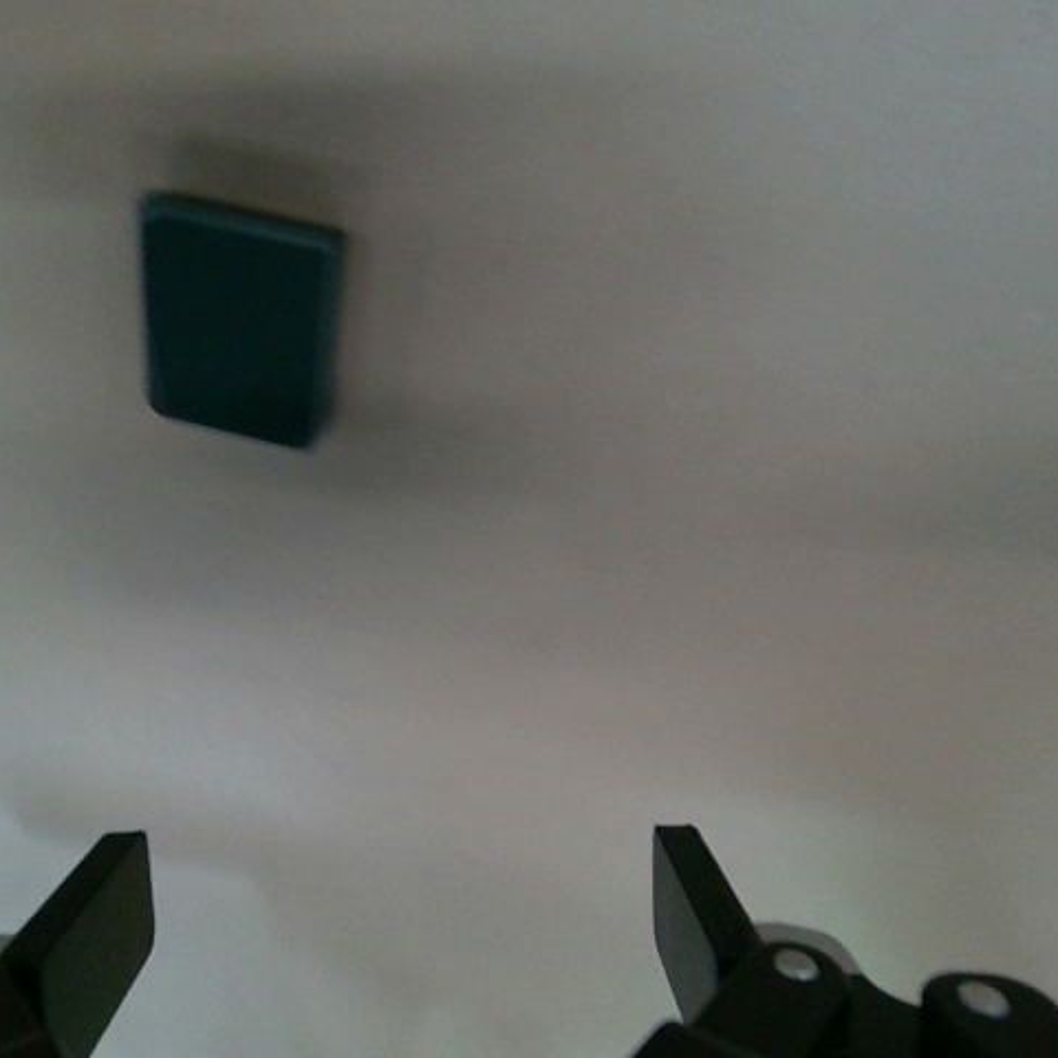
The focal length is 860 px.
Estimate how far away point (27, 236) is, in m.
0.322
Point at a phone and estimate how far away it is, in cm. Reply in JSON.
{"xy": [241, 318], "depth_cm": 30.0}
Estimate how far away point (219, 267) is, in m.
0.292
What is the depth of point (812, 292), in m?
0.269
